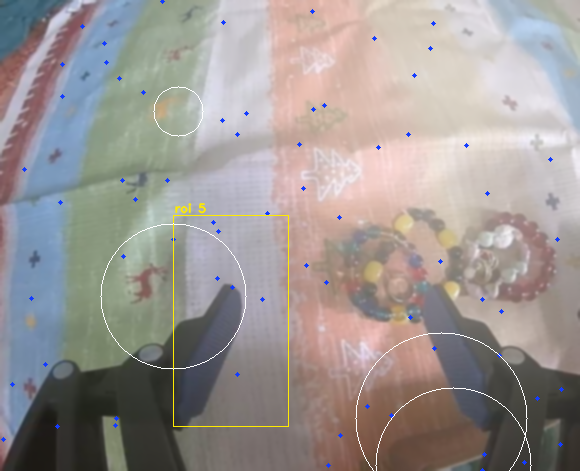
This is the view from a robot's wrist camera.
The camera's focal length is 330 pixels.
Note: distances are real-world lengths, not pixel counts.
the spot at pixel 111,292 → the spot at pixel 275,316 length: 125 mm
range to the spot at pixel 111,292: 215 mm
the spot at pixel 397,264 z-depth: 212 mm
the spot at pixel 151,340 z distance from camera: 201 mm
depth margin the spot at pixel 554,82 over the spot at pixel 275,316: 54 mm
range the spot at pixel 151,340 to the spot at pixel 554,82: 473 mm
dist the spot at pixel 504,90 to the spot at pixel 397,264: 218 mm
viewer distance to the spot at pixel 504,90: 252 mm
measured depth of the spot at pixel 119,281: 217 mm
